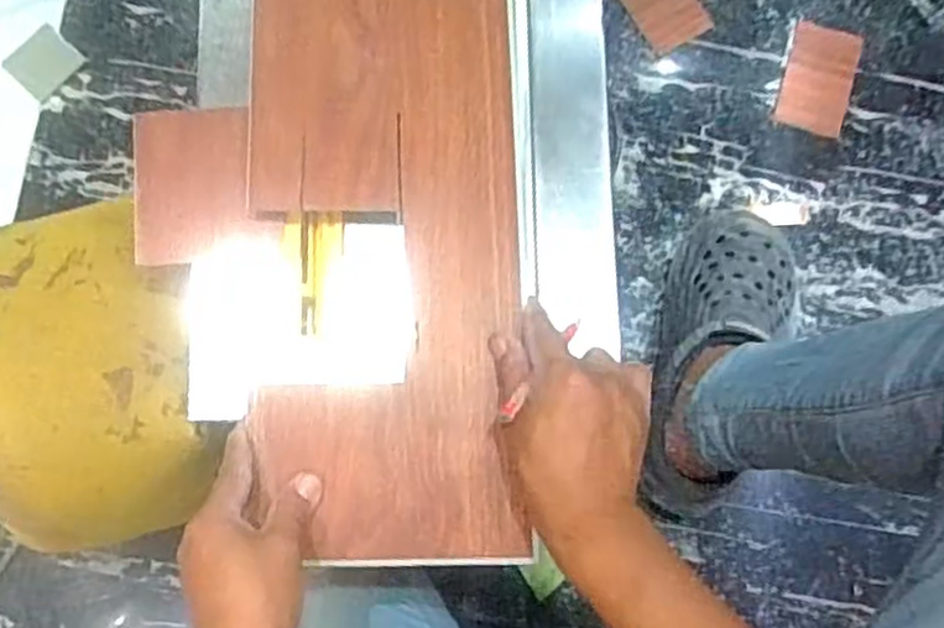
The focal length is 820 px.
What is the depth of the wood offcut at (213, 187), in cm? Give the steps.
Opposite edges: (188, 109), (188, 264)
True size ≈ 11.0 cm
Apparent size = 264 − 109 = 155 px
Distance from the camera = focal length × true size ÷ apparent size = 820 × 11.0 ÷ 155 = 58.2 cm
